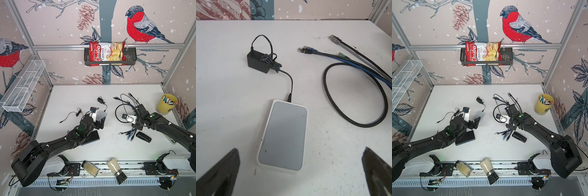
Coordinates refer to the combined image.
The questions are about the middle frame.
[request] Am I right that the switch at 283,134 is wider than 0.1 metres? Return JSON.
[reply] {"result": false}
